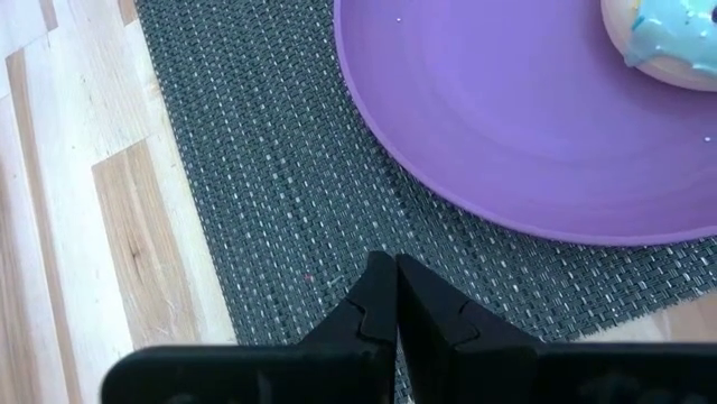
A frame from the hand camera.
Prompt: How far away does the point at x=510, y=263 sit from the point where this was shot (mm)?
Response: 148 mm

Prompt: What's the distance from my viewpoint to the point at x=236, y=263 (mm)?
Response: 176 mm

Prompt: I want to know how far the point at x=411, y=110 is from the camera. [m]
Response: 0.154 m

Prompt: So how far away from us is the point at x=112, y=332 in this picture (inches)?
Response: 7.3 in

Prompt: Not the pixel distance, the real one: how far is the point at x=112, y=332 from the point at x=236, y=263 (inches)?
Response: 3.1 in

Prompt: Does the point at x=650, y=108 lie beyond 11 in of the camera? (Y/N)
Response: N

